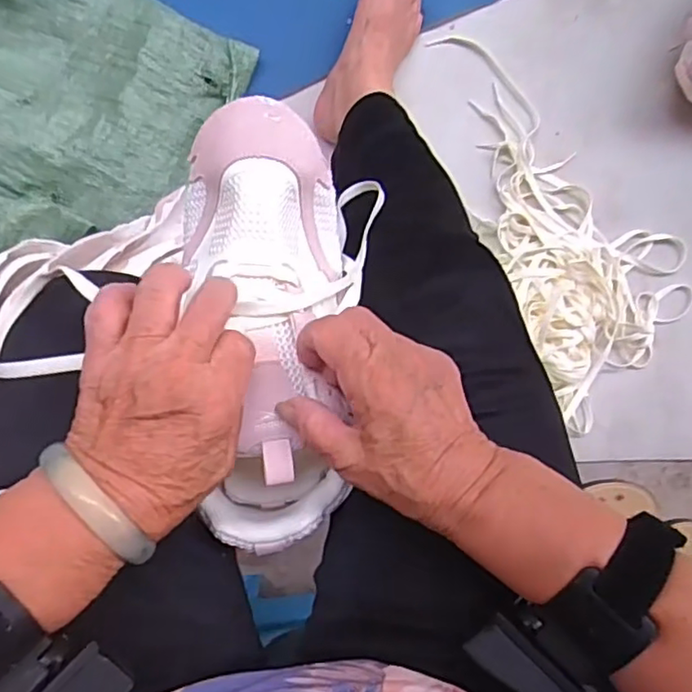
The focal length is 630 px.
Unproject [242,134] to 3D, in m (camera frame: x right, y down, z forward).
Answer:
(-0.057, -0.117, 0.347)

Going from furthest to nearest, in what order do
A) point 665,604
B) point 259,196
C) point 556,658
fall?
point 259,196 → point 556,658 → point 665,604

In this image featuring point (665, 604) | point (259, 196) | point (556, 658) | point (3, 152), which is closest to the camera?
point (665, 604)

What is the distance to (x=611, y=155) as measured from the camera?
688 millimetres

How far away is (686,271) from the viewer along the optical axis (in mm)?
679

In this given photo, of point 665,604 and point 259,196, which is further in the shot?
point 259,196

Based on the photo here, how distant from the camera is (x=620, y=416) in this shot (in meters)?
0.685

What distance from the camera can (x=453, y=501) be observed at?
28.4cm

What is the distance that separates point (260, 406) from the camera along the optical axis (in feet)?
1.123

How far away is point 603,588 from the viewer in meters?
0.254

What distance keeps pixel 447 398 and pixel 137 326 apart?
0.487ft

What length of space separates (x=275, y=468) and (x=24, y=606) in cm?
13.5

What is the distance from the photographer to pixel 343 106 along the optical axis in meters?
0.618

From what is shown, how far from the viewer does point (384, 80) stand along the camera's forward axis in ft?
2.060

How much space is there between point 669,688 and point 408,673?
114mm

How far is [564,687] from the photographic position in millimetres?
278

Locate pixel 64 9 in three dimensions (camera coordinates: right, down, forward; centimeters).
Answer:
(-29.7, -35.5, 66.3)

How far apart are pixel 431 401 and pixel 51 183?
1.757 feet

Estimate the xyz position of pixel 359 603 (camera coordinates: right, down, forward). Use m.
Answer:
(0.007, 0.142, 0.347)

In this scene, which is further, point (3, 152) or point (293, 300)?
point (3, 152)

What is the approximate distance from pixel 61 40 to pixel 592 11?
1.872 ft

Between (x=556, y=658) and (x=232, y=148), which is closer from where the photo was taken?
(x=556, y=658)

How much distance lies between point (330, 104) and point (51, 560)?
52.8cm
